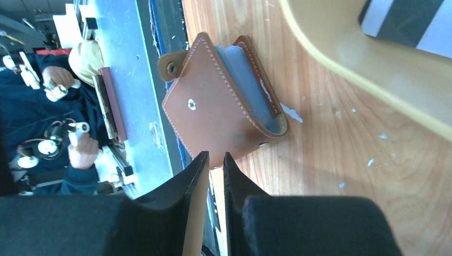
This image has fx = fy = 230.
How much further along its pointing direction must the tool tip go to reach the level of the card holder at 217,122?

2.3 cm.

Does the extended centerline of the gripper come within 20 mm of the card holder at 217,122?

Yes.

